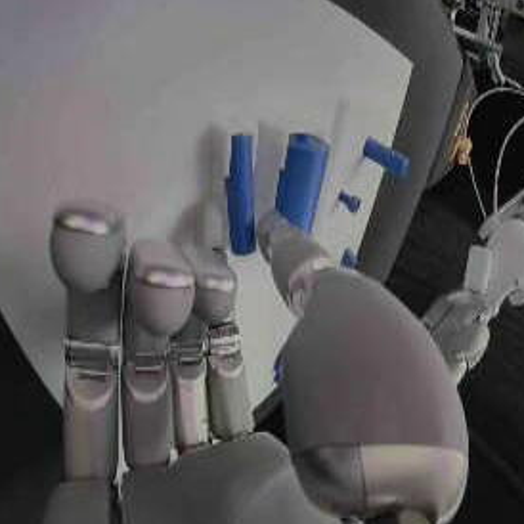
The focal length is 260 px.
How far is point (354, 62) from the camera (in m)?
0.168
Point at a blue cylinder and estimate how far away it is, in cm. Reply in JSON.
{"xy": [301, 178], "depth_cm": 14.4}
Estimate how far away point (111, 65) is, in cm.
7.7
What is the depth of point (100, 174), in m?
0.096
